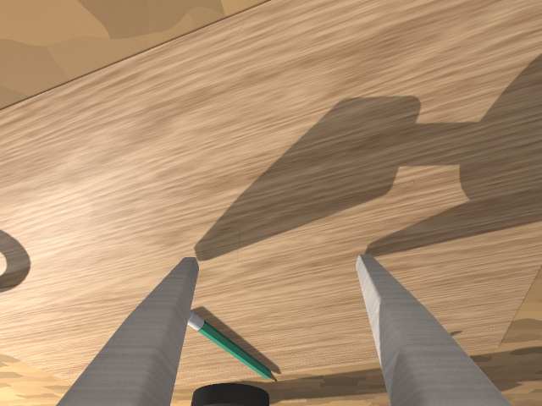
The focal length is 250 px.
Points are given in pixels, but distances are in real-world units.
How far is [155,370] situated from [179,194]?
0.070 m

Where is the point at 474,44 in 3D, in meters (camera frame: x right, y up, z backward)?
(0.066, 0.052, -0.082)

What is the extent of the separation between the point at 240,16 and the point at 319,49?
0.087ft

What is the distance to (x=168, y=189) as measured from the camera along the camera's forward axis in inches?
4.57

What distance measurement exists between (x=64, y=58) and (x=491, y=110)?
153mm

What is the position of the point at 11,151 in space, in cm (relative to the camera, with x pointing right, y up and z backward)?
(-10.8, 2.1, -10.4)

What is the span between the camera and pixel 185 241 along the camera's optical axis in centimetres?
13.7

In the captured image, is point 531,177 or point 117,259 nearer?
point 531,177

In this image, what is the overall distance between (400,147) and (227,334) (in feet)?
0.608

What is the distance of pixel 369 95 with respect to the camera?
0.091 meters

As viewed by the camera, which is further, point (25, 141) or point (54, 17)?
point (25, 141)

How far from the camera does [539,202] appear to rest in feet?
0.399

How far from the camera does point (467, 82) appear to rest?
0.291ft

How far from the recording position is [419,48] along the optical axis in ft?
0.270

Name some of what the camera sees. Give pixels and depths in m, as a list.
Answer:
- pencil [228, 345]: 0.201 m

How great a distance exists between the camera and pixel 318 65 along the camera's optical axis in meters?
0.085

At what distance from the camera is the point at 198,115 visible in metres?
0.095

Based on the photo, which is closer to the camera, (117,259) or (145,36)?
(145,36)
